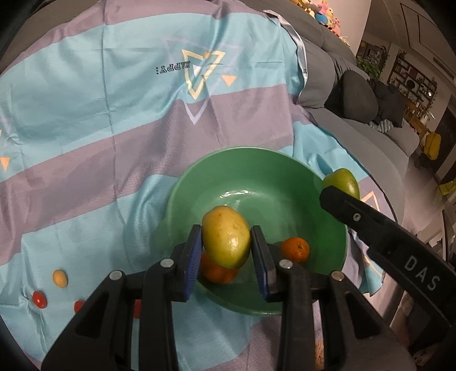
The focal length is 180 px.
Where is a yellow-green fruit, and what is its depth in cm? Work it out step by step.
Pixel: (225, 229)
Edges: (202, 238), (250, 236)
Size in the image = √((250 - 202)² + (238 - 236)²) = 48 px
Actual size ≈ 3.0 cm
Depth = focal length · actual size / size in the image = 180 · 3.0 / 48 = 11.2 cm
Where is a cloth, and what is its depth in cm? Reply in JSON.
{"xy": [148, 86], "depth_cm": 29.3}
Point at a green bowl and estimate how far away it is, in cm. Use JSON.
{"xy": [273, 189], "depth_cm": 27.6}
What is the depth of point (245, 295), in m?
0.168
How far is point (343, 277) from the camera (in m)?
0.063
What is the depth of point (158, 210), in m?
0.214
